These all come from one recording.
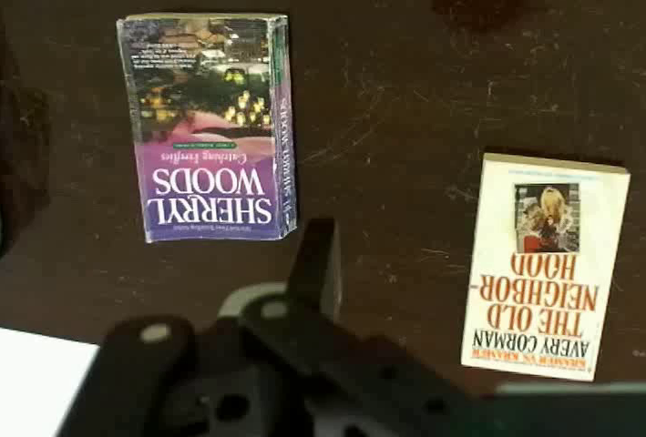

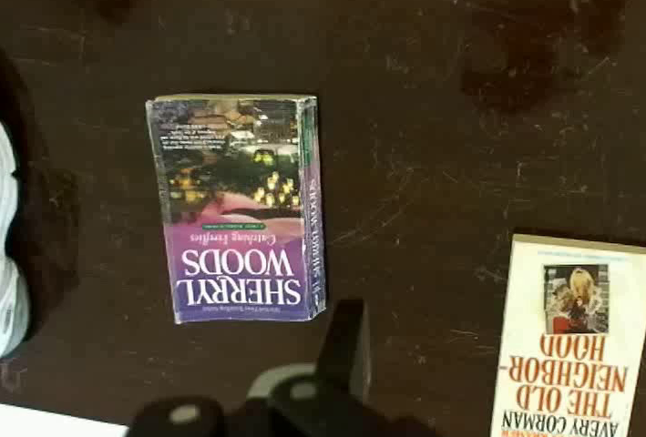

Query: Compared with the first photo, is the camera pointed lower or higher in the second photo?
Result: Higher
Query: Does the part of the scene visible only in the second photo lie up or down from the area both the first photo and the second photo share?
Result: Up
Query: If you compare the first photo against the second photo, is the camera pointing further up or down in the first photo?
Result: Down
